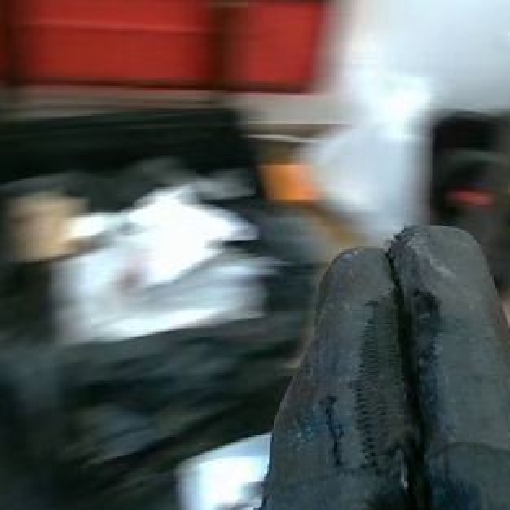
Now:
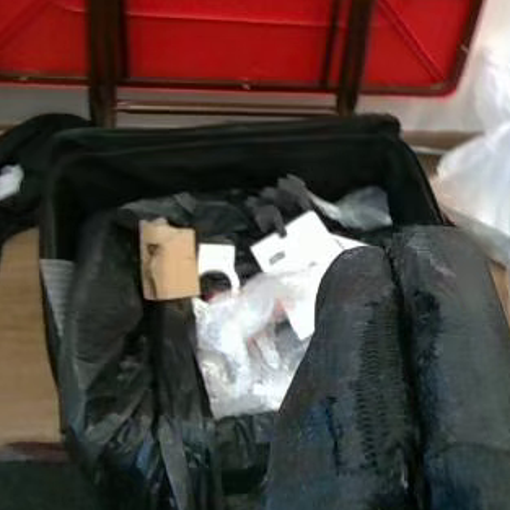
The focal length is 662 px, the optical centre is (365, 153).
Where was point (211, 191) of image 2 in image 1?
[91, 171]
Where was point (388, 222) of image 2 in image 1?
[248, 195]
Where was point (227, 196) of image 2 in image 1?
[105, 175]
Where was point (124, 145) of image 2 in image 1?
[16, 132]
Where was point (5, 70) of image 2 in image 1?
out of view
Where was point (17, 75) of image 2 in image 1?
out of view
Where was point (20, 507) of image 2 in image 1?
out of view
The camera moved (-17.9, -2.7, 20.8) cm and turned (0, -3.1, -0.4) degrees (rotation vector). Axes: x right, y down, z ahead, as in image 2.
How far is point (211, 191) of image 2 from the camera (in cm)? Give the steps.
Match in image 1: (91, 171)
Lens distortion: small
Without the rotation = (91, 171) rotated by (0, 3.1, 0.4) degrees = (132, 169)
Disparity in x = 132 - 211 = -79 px
Pixels from centre = 132 - 365 = -233 px
Depth = (focal length * move right - pixels from centre * move ahead) / disparity = (662 * (-17.9) - (-233) * 20.8) / (-79) = (-11849.8 - (-4846.4)) / (-79) = -7003.4 / (-79) = 88.7 cm
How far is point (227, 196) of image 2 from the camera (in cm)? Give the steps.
Match in image 1: (105, 175)
Lens distortion: small
Without the rotation = (105, 175) rotated by (0, 3.1, 0.4) degrees = (145, 173)
Disparity in x = 145 - 227 = -82 px
Pixels from centre = 145 - 365 = -220 px
Depth = (focal length * move right - pixels from centre * move ahead) / disparity = (662 * (-17.9) - (-220) * 20.8) / (-82) = (-11849.8 - (-4576)) / (-82) = -7273.8 / (-82) = 88.7 cm
